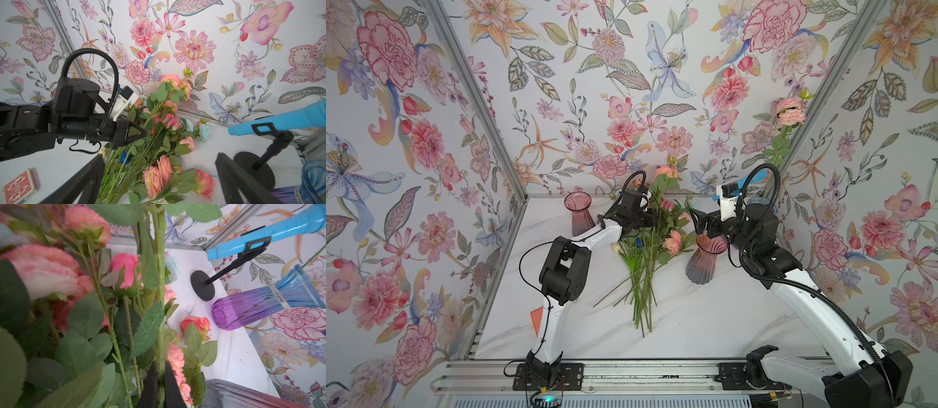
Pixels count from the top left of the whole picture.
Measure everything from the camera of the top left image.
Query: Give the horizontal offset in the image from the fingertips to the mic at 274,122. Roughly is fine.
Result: The lateral offset of the mic at 274,122 from the gripper fingertips is 11 inches to the right.
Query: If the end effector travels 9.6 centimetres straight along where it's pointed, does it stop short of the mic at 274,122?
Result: yes
